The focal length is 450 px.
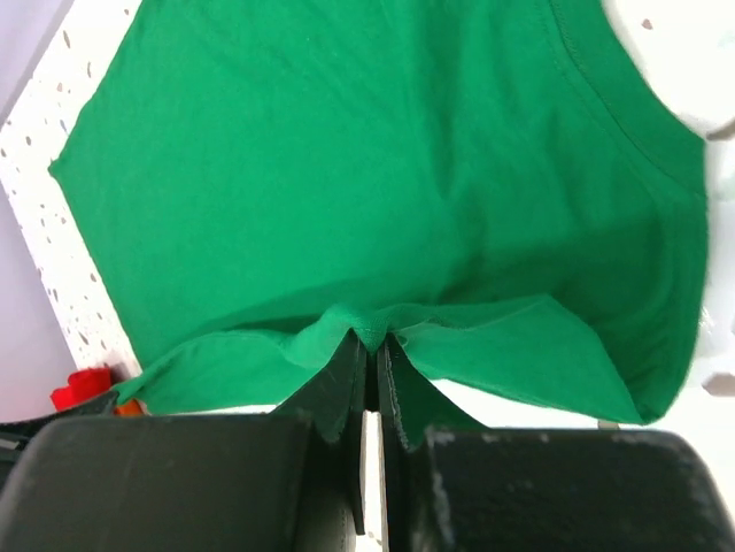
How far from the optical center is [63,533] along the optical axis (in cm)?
2.9

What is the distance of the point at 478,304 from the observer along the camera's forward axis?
0.265 metres

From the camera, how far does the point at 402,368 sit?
10.4cm

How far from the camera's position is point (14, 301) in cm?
71.7

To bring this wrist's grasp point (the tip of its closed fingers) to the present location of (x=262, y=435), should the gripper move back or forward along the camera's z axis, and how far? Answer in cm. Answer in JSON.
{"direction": "back", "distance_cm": 11.7}

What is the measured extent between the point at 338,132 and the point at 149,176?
24.6 centimetres

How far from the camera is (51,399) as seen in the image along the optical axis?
0.731 metres

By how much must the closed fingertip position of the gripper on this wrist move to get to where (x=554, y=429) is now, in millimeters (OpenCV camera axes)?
(15, -7, -116)

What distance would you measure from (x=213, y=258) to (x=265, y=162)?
122 millimetres

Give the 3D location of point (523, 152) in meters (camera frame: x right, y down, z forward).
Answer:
(0.073, -0.065, 0.226)

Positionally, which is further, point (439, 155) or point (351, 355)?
point (439, 155)

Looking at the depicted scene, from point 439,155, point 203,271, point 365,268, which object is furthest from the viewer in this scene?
point 203,271

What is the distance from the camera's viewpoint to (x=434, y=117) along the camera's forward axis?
0.808 feet

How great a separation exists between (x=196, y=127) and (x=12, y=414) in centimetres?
62.6

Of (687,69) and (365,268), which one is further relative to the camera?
(365,268)

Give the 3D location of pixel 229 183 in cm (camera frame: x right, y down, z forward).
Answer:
(-12.1, -8.1, 36.8)

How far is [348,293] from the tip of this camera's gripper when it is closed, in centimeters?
17.5

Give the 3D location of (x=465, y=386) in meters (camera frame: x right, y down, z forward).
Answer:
(0.056, 0.066, 0.286)

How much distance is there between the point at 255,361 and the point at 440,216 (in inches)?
9.36

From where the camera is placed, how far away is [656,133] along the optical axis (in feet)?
0.625

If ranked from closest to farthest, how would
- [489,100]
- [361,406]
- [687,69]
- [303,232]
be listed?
[361,406] < [687,69] < [489,100] < [303,232]

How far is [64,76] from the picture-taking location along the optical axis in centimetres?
48.8

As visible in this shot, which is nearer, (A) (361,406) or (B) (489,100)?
(A) (361,406)

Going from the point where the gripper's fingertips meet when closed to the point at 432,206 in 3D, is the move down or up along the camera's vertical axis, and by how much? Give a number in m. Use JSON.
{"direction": "up", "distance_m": 0.063}

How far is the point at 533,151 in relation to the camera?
0.223 meters

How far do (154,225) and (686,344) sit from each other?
457 mm

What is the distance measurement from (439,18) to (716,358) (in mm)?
210
